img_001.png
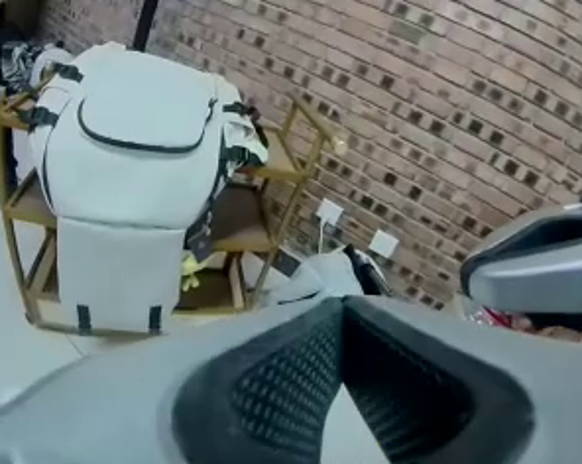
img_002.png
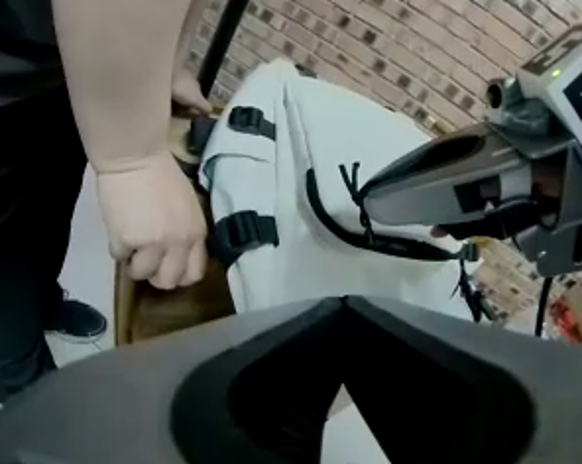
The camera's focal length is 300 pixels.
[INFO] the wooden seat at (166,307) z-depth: 430 millimeters.
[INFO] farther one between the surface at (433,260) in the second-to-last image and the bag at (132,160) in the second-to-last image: The surface at (433,260) in the second-to-last image.
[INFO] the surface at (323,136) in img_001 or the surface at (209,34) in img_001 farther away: The surface at (209,34) in img_001.
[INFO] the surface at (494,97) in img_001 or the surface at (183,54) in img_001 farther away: The surface at (183,54) in img_001.
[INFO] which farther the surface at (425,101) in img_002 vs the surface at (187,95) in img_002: The surface at (425,101) in img_002.
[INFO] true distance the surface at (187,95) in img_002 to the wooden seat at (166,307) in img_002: 295 millimeters.
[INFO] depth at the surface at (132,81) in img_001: 524 millimeters.
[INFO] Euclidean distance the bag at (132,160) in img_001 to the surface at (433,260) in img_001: 990 millimeters.
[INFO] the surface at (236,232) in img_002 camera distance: 269 millimeters.
